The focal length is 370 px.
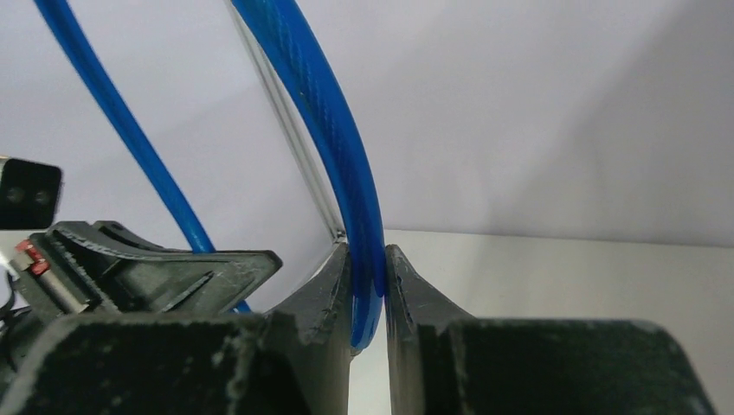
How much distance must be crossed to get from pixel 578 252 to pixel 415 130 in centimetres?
39.6

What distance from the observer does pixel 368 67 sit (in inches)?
29.63

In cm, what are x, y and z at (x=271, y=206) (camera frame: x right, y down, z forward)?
(-24.0, -0.4, 90.6)

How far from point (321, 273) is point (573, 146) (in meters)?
0.67

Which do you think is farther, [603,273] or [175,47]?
[175,47]

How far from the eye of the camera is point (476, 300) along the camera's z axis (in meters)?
0.68

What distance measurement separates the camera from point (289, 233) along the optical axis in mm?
958

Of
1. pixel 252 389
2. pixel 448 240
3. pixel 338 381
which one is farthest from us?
pixel 448 240

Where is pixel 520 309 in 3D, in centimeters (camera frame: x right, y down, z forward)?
(25.7, 17.4, 63.3)

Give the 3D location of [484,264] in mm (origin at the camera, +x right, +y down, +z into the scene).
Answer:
(231, 114, 756)

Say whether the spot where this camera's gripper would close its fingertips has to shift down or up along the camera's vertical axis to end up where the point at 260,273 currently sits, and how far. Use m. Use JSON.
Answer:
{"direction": "down", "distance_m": 0.021}

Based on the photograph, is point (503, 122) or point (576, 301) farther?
point (503, 122)

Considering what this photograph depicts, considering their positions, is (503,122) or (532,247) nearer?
(503,122)

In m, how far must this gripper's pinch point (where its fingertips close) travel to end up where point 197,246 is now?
0.13

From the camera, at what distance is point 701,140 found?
0.56 m

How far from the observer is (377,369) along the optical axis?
24.50 inches

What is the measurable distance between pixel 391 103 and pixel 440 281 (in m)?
0.38

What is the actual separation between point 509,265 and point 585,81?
1.157 feet

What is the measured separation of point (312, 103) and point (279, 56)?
12 mm

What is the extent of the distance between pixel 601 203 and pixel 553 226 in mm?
100

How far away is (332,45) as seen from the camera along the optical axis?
2.507 feet

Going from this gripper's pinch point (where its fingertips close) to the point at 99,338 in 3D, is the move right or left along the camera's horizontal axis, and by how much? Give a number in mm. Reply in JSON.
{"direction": "left", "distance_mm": 24}

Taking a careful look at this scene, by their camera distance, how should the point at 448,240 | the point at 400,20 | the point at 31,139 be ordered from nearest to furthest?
the point at 31,139, the point at 400,20, the point at 448,240

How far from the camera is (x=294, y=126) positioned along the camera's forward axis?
930 millimetres

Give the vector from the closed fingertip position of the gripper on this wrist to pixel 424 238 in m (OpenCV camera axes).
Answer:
(0.132, 0.055, 0.751)

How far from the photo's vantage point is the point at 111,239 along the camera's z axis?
22.2 cm

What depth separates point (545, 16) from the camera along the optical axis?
565 mm
